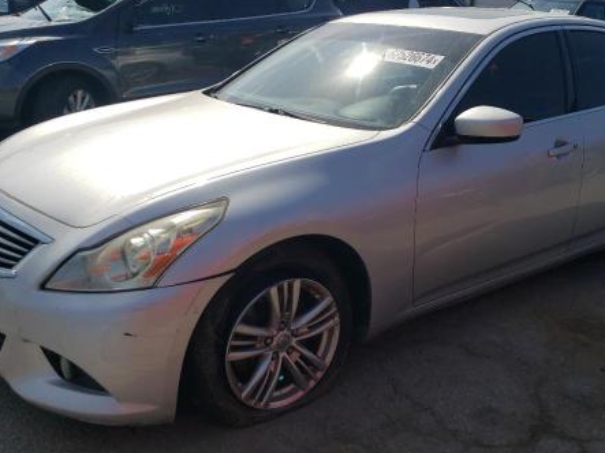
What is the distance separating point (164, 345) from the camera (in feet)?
8.38

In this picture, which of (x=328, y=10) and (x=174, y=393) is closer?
(x=174, y=393)

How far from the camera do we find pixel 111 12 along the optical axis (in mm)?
7119

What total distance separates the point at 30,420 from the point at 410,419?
154cm

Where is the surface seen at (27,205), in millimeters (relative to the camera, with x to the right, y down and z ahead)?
(-1072, -84, 2842)

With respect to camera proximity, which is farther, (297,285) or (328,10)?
(328,10)

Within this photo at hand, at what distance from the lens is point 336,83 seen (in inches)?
146

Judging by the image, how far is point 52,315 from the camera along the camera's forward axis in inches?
98.6

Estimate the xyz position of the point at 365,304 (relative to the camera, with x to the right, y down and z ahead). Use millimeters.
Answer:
(280, 348, 3176)

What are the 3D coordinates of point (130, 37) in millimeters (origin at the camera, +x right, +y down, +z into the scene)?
(-1702, -1875, 7125)

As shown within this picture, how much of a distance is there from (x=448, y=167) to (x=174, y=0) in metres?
5.09

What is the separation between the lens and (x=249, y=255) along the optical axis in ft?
8.74

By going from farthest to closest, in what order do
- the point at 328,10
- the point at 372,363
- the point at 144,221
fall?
1. the point at 328,10
2. the point at 372,363
3. the point at 144,221

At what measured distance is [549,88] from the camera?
390 cm

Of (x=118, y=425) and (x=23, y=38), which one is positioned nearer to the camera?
(x=118, y=425)

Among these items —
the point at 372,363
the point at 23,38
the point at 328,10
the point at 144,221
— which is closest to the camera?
the point at 144,221

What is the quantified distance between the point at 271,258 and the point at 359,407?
0.83 metres

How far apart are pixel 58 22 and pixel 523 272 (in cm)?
536

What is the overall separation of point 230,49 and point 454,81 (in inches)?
184

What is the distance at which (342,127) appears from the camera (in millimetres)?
3315

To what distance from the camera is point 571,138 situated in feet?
12.7

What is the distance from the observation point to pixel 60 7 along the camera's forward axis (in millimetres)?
7569

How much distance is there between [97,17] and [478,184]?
16.4 feet
